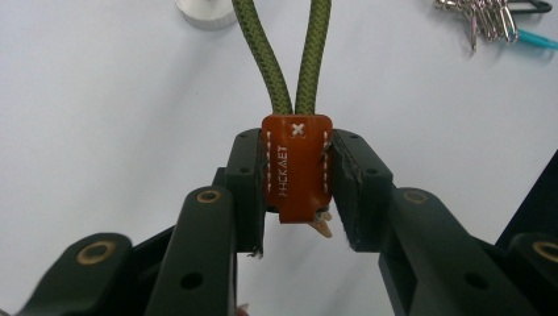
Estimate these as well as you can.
1. the depth at the spot at <398, 221>, in mm? No need to be exact. Return JSON.
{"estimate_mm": 71}
2. Tell me how far into the scene the spot at <423, 202> sits, measured from the camera. (in mm) No need to be exact. Return JSON.
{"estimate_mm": 74}
3. What is the distance between the spot at <13, 228> and the spot at <346, 166>, measured point to point, in mm? No need to be exact. Return JSON.
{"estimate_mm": 280}
